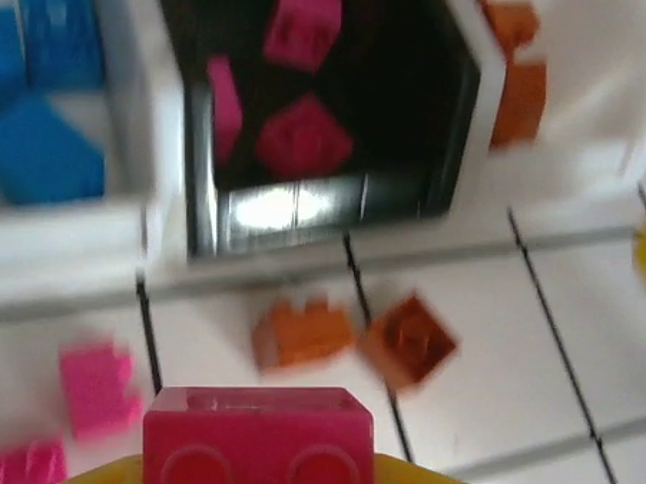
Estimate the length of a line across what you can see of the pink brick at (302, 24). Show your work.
Real size: about 3.2 cm
Edges: (274, 17), (336, 34)
Size in pixels = sqrt((336 - 274)^2 + (34 - 17)^2) = 64 px
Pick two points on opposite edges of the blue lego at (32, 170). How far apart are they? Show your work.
Real size: about 3.7 cm
Edges: (6, 197), (74, 129)
Size in pixels = sqrt((74 - 6)^2 + (197 - 129)^2) = 96 px
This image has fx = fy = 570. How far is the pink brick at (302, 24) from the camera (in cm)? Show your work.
Depth = focal length * real size / size in pixels = 570 * 3.2 / 64 = 28.5 cm
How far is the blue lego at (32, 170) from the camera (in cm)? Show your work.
Depth = focal length * real size / size in pixels = 570 * 3.7 / 96 = 22.0 cm
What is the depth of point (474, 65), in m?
0.22
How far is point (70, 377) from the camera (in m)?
0.19
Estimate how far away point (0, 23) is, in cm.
22.8
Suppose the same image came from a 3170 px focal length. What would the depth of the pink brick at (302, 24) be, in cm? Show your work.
Depth = focal length * real size / size in pixels = 3170 * 3.2 / 64 = 158.5 cm
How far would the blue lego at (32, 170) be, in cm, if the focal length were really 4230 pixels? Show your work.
Depth = focal length * real size / size in pixels = 4230 * 3.7 / 96 = 163.0 cm
